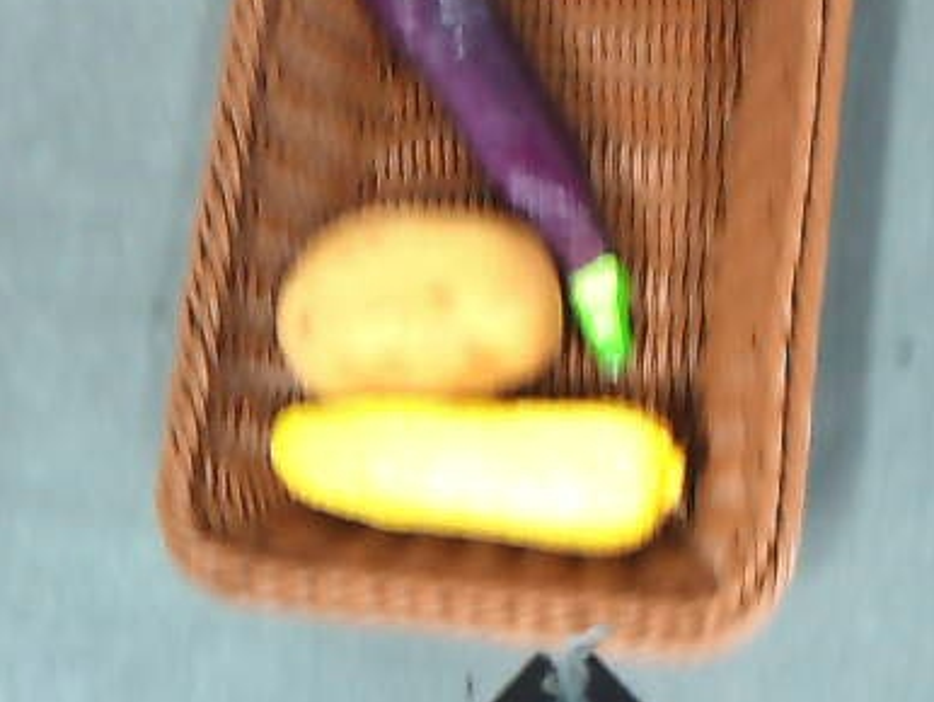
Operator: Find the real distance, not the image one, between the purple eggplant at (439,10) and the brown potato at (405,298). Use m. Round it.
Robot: 0.10 m.
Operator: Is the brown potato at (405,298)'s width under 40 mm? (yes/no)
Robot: No.
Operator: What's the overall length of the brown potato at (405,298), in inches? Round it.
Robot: 3 in.
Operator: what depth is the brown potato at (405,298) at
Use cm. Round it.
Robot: 32 cm.
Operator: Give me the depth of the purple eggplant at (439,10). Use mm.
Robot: 351 mm.
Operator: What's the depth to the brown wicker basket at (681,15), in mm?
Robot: 391 mm.
